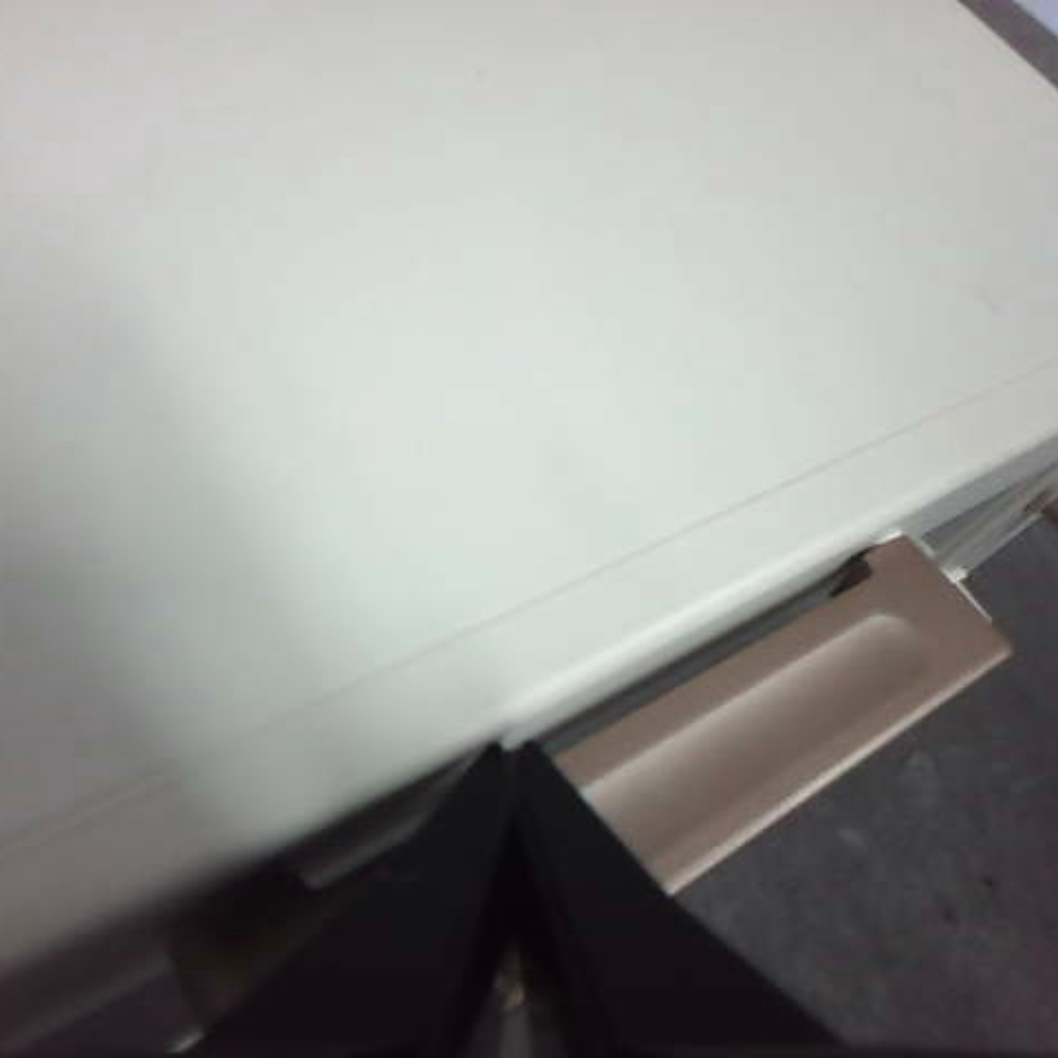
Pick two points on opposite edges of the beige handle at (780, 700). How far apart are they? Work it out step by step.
Actual size ≈ 2.2 cm
Edge pixels: (743, 648), (834, 776)
Size in pixels = √((834 − 743)² + (776 − 648)²) = 157 px
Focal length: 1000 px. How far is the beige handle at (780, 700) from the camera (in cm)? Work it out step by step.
Depth = focal length × actual size / size in pixels = 1000 × 2.2 / 157 = 14.0 cm
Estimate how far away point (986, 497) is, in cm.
19.8
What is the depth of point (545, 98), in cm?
19.5
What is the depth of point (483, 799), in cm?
10.5
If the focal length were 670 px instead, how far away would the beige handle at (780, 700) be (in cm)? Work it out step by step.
Depth = focal length × actual size / size in pixels = 670 × 2.2 / 157 = 9.4 cm
